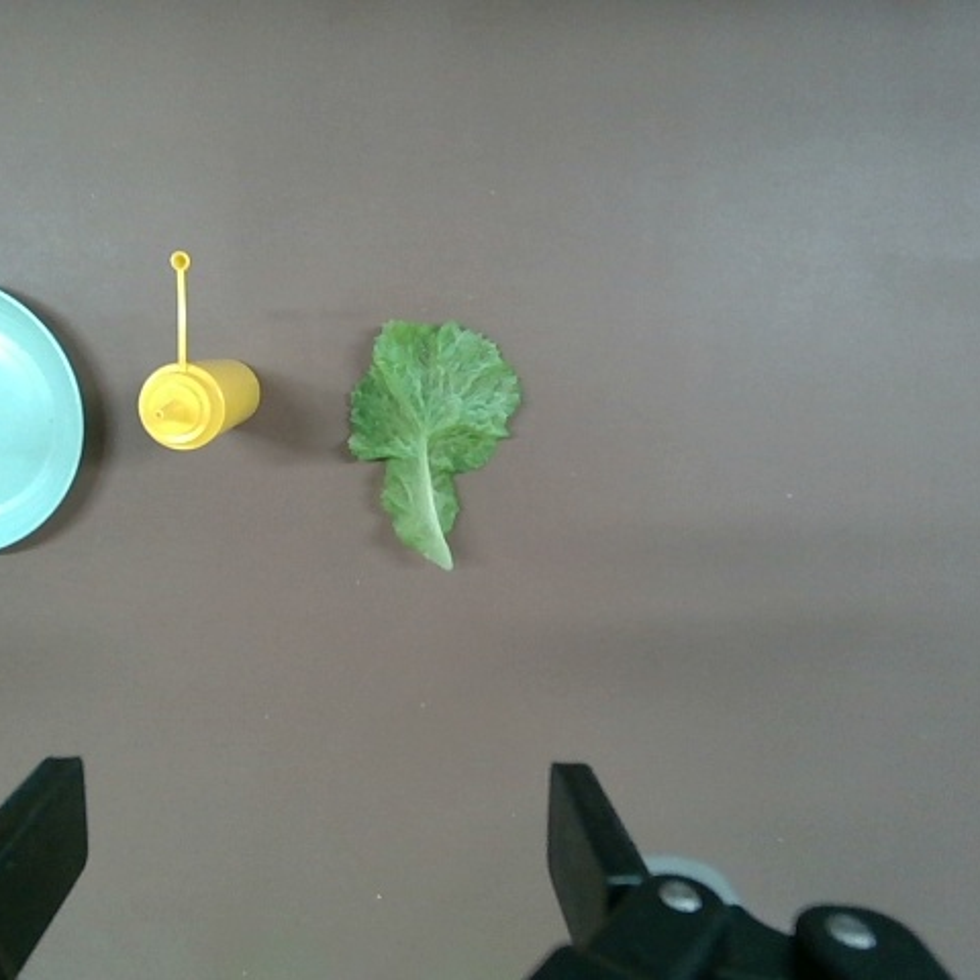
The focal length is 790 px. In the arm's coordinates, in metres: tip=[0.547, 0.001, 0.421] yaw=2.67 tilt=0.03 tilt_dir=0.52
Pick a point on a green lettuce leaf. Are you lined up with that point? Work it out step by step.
Green lettuce leaf: at (437, 397)
Going straight down, the gripper lands at: (366, 493)
Error right in the picture ≈ 0.051 m
Error up in the picture ≈ 0.071 m
Picture right, in the arm's axes = (cos(yaw), sin(yaw)) = (cos(2.67), sin(2.67)) = (-0.891, 0.454)
Picture up, in the arm's axes = (-sin(yaw), cos(yaw)) = (-0.454, -0.891)
Move = error right · picture right + error up · picture up = 0.051 · (-0.891, 0.454) + 0.071 · (-0.454, -0.891) = (-0.078, -0.040) m
Target = tip + move = (0.547, 0.001) + (-0.078, -0.040) = (0.469, -0.039) m
Length of the move = √((-0.078)² + (-0.040)²) = 0.088 m
Lined up (within 0.02 m)? 0.088 ≥ 0.02, so no
